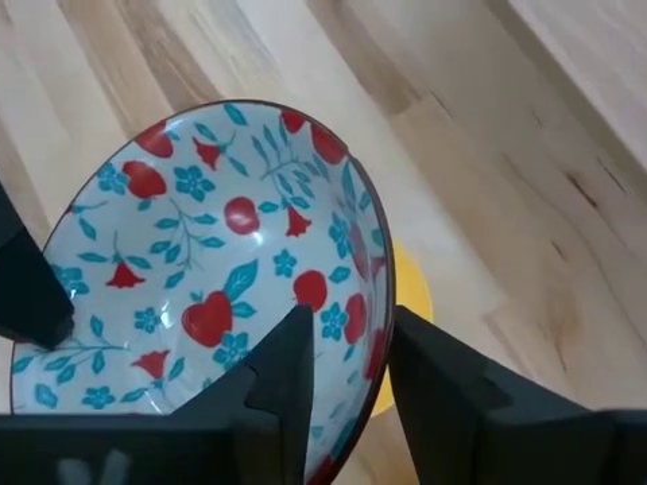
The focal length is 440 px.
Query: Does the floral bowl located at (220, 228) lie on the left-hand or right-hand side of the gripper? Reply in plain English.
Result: Looks like left.
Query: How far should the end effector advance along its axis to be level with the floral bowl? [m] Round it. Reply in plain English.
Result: Something like 0.05 metres.
